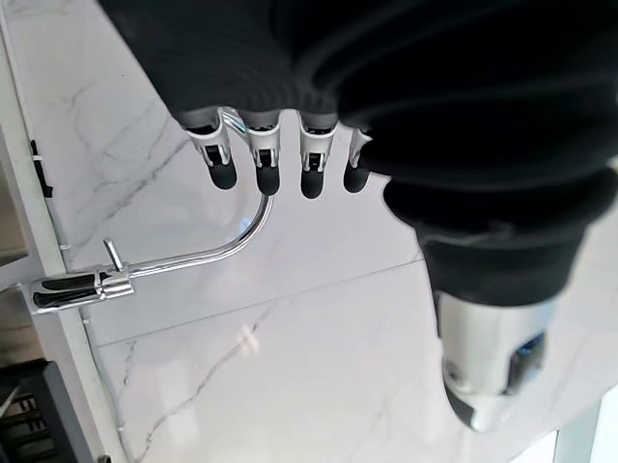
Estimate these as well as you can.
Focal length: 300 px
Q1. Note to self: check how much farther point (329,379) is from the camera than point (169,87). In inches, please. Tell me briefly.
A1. Measured from the camera, point (329,379) sits behind point (169,87) by 24.6 inches.

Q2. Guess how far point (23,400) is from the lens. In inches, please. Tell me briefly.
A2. From where the picture was taken, point (23,400) is about 12.7 inches away.

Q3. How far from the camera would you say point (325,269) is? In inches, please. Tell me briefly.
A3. The distance between the lens and point (325,269) is 25.4 inches.

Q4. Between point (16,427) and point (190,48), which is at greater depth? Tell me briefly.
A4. Comparing point (190,48) and point (16,427), the more distant object is point (16,427).

